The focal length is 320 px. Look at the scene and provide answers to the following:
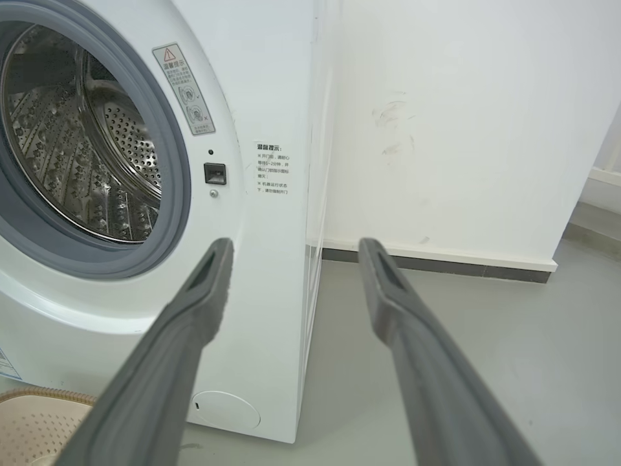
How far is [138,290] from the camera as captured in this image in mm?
427

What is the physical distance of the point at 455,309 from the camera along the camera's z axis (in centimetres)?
87.9

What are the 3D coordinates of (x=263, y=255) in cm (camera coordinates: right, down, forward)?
(-5.1, 2.4, 34.5)

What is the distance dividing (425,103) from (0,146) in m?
0.846

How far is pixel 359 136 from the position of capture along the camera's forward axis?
33.86 inches

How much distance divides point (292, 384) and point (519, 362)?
57.4 centimetres

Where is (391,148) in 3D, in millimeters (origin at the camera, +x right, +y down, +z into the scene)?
(212, -226, 864)

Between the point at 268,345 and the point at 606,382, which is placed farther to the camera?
the point at 606,382

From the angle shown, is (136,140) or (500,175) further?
(500,175)

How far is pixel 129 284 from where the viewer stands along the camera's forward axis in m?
0.423

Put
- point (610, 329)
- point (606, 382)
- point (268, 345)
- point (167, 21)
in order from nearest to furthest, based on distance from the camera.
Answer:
point (167, 21) → point (268, 345) → point (606, 382) → point (610, 329)

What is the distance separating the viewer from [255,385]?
18.21 inches

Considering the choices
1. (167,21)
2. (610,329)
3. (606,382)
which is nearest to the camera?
(167,21)

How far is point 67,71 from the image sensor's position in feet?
1.918

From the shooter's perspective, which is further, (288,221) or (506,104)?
(506,104)

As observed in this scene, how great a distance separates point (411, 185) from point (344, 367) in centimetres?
51.0

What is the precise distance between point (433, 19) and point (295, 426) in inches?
33.80

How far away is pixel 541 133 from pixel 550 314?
0.470 m

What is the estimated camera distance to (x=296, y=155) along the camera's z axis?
0.946ft

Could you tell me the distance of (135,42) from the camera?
0.897 feet

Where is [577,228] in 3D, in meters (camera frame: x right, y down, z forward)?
(0.995, -0.016, 1.232)

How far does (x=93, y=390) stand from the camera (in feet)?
1.759

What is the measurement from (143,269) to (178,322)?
376 millimetres
